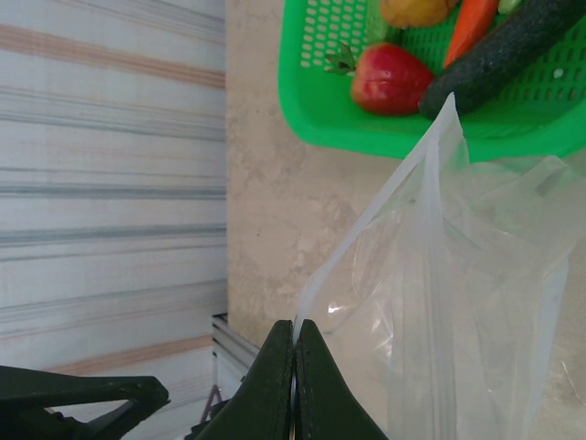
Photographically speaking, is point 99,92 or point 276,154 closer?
point 276,154

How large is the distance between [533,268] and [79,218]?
62.6 cm

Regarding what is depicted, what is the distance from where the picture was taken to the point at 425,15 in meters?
0.27

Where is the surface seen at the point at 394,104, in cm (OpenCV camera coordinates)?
(8.6, -9.4, 29.9)

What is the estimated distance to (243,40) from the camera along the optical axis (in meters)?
0.60

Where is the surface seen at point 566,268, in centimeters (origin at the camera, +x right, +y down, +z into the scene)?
(17.8, 3.2, 23.1)

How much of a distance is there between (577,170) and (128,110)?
2.082 feet

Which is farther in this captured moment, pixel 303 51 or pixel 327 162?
pixel 327 162

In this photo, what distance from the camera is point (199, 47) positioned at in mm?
691

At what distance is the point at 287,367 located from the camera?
7.0 cm

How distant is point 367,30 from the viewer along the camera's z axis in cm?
33.0

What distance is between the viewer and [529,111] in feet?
0.80

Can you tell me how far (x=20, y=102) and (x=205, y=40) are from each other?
1.097ft

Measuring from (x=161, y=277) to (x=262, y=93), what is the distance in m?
0.38

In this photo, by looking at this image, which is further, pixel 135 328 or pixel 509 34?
pixel 135 328

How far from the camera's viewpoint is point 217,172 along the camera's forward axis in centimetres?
72.5

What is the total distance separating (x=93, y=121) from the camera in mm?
599

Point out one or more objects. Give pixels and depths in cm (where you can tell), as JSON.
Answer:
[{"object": "tapered carrot", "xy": [472, 27], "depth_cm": 25.6}, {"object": "red strawberry", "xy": [389, 78], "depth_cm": 29.1}, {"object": "long dark eggplant", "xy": [504, 55], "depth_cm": 21.6}, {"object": "bag", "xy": [458, 275]}]
